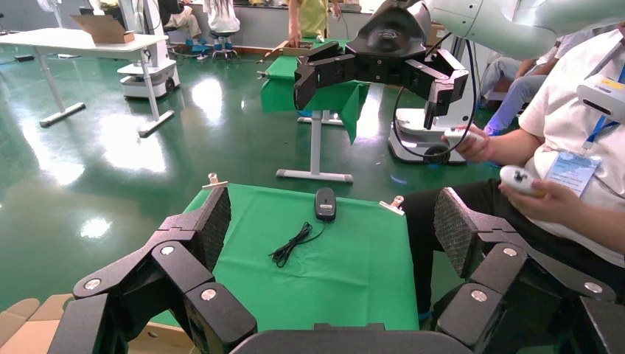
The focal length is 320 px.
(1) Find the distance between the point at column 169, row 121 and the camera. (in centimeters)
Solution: roughly 289.1 centimeters
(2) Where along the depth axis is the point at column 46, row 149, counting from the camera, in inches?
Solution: roughly 93.6 inches
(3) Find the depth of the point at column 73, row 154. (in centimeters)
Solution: roughly 233.3 centimeters
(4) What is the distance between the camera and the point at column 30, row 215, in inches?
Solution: roughly 70.2 inches
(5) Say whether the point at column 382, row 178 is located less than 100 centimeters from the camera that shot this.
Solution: no
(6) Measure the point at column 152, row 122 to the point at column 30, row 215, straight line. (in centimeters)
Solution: roughly 121.3 centimeters
